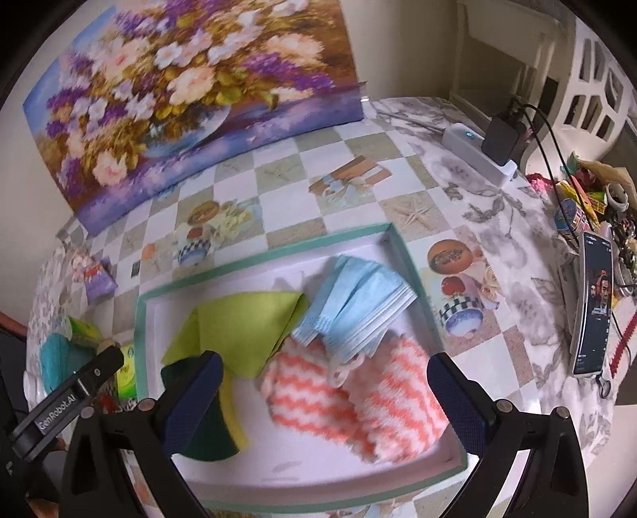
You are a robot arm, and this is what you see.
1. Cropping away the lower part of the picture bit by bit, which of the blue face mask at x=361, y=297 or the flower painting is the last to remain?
The flower painting
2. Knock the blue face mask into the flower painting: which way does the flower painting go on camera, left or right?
Left
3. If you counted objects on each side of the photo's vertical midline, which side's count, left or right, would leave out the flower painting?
Right
